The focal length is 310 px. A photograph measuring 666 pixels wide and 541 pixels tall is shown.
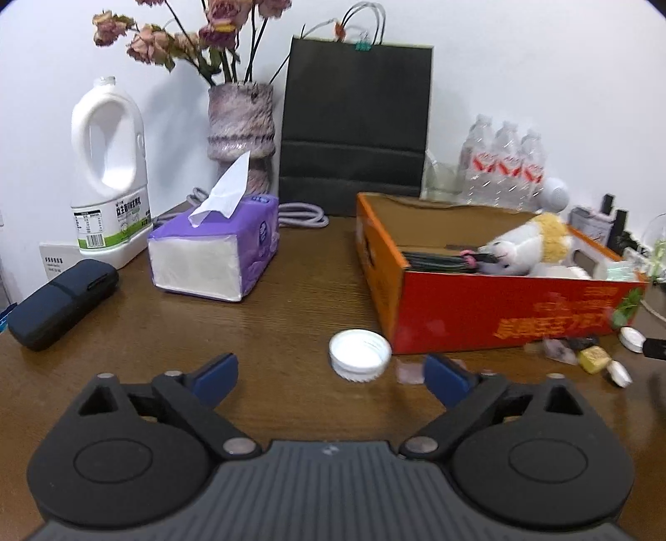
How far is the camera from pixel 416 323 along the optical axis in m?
0.212

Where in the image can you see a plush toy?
(529, 246)

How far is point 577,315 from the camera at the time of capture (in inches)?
8.76

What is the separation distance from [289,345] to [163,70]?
2.376 feet

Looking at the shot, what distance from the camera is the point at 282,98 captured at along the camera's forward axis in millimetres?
539

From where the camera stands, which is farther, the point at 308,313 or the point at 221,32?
the point at 221,32

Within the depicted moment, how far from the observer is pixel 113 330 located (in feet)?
0.740

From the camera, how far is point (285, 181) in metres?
0.523

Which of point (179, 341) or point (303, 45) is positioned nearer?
point (179, 341)

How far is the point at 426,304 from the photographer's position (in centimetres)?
20.3

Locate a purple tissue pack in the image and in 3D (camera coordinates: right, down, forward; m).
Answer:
(217, 250), at (-0.098, -0.024, 0.254)

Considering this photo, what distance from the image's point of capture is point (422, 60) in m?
0.421

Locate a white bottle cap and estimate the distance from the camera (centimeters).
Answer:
(360, 354), 20.5 centimeters

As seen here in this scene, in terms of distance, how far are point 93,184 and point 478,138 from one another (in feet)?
2.161

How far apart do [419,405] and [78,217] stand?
1.316ft

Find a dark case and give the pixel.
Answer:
(63, 304)

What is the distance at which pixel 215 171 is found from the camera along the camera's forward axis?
0.646 meters

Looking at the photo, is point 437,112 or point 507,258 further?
point 437,112

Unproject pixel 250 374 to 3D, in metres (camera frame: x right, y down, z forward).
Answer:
(-0.056, 0.067, 0.204)

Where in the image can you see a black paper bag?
[356,125]

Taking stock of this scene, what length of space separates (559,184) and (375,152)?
43.3cm

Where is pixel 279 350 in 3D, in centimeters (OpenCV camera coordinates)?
(-3.9, 5.4, 22.8)

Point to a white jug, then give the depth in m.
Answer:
(110, 175), 0.304 m
